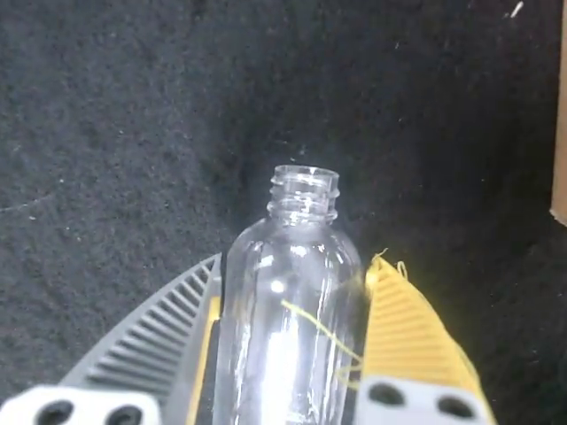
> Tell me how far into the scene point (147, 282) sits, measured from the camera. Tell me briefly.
About 6.1 in from the camera.
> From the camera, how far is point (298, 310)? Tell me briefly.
4.3 in, roughly.
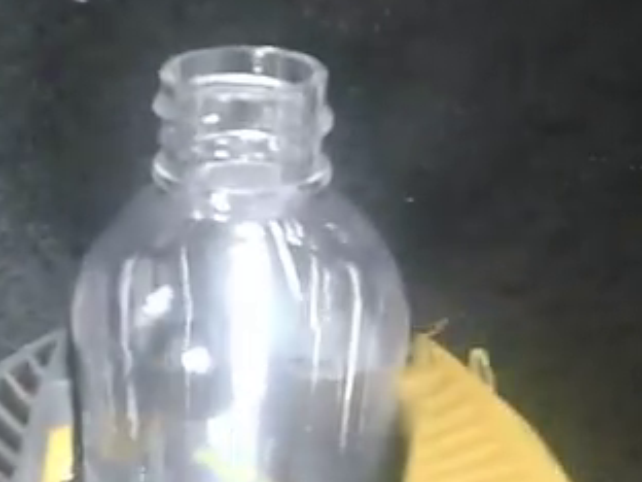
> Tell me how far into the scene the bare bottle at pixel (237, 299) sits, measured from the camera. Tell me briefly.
About 4.3 in from the camera.
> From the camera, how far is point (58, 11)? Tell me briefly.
4.9 in, roughly.
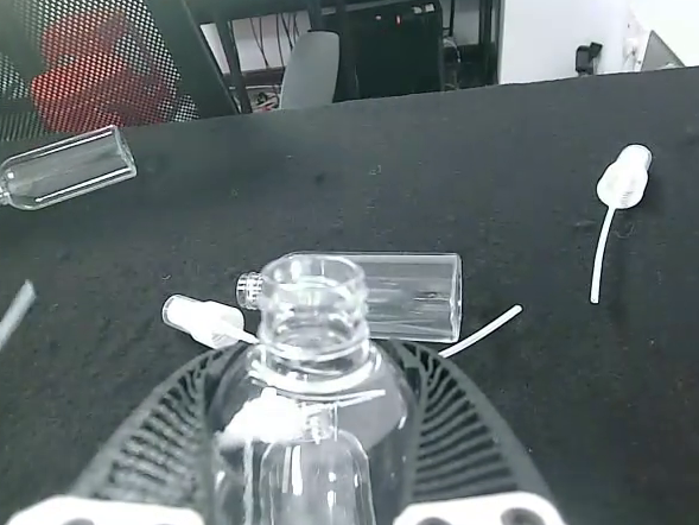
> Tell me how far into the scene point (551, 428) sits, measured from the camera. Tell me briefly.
About 8.1 in from the camera.
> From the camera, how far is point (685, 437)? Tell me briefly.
7.7 in, roughly.
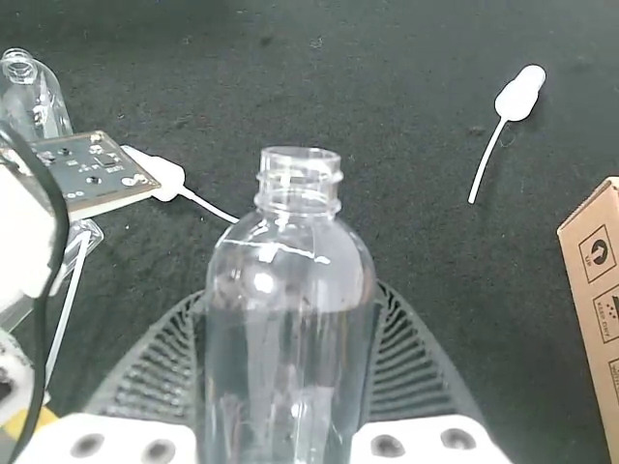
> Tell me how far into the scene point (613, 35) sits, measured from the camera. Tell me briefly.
About 12.1 in from the camera.
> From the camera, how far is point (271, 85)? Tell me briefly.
11.5 in, roughly.
